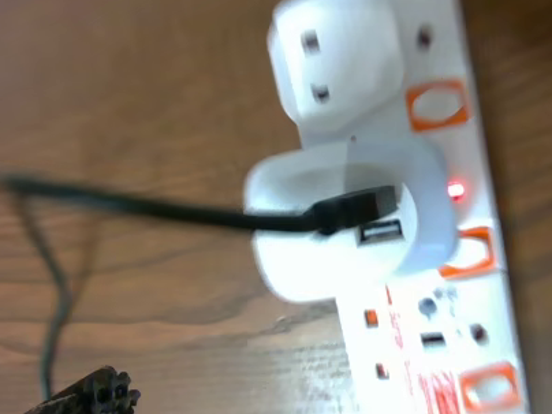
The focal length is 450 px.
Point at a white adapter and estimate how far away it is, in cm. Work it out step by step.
Location: (332, 37)
Edges: (273, 70), (399, 45)
Apparent size = √((399 − 273)² + (70 − 45)²) = 128 px
Actual size ≈ 4.7 cm
Depth = focal length × actual size / apparent size = 450 × 4.7 / 128 = 16.5 cm
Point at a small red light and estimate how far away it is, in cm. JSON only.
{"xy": [461, 187], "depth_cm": 16.1}
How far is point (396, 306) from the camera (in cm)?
17.2
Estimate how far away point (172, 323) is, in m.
0.235
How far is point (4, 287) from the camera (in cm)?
26.6
